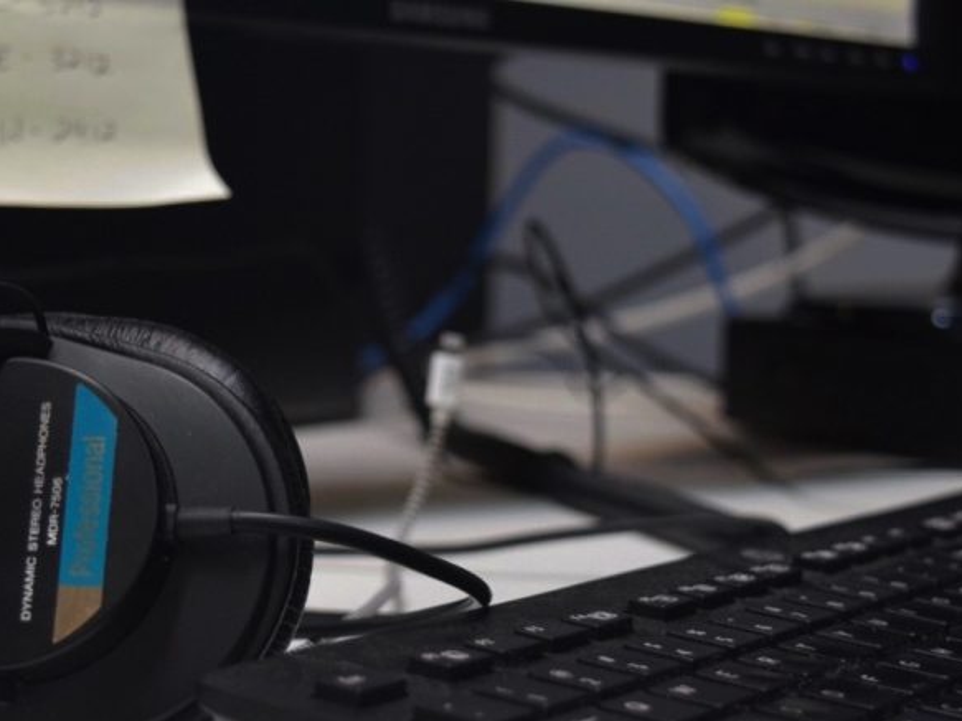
Input: Is it more than 17 in from the camera to the white cord at [428, 462]?
(A) Yes
(B) No
Output: (A) Yes
Input: How far off is the white cord at [428, 462] from pixel [55, 352]?
(A) 38.3 in
(B) 8.2 in
(C) 17.7 in
(D) 82.6 in
Output: (B) 8.2 in
Input: How much farther into the scene does the black cable at [580, 532] lie than the headphone cable at [330, 537]?
(A) 6.9 in
(B) 12.8 in
(C) 3.7 in
(D) 2.0 in
Output: (A) 6.9 in
Input: how far away is pixel [124, 647] from the camera in this shot
(A) 18.8 in
(B) 11.8 in
Output: (A) 18.8 in
Input: Give an estimate of the distance between the headphone cable at [330, 537] and the black headphone ear cup at [154, 601].
(A) 2.1 in
(B) 1.4 in
(C) 0.6 in
(D) 0.9 in
Output: (B) 1.4 in
Input: How far is pixel [33, 406] from where the picture was taken?
(A) 19.2 in
(B) 30.7 in
Output: (A) 19.2 in
Input: Which one is closer to the lens, the black headphone ear cup at [154, 601] or the blue cable at [517, 200], in this image?
(A) the black headphone ear cup
(B) the blue cable
Output: (A) the black headphone ear cup
